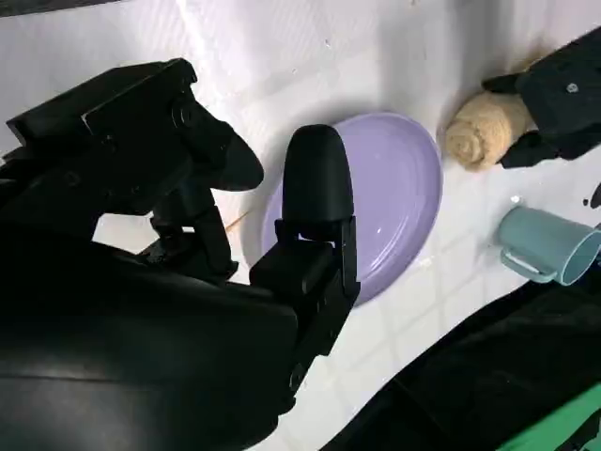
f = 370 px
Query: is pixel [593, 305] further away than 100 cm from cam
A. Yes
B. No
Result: B. No
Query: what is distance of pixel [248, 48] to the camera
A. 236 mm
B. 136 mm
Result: A. 236 mm
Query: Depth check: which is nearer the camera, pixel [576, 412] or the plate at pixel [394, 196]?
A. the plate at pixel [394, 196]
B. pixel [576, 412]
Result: A. the plate at pixel [394, 196]
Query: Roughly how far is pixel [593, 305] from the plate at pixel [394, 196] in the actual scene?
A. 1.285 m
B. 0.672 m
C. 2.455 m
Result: B. 0.672 m
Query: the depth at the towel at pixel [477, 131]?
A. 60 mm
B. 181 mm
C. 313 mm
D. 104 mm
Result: C. 313 mm
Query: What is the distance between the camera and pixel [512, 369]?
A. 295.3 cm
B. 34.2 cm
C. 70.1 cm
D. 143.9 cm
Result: C. 70.1 cm
